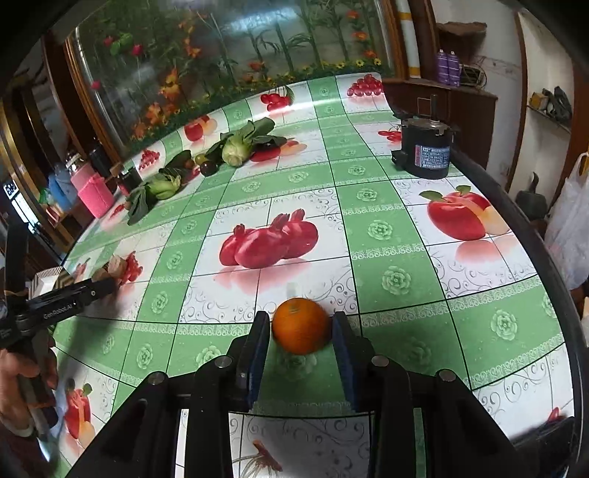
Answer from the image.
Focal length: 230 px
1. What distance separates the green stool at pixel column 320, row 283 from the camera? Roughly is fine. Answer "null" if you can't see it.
null
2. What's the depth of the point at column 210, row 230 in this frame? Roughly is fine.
9 inches
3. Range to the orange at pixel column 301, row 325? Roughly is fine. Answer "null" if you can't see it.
4 inches
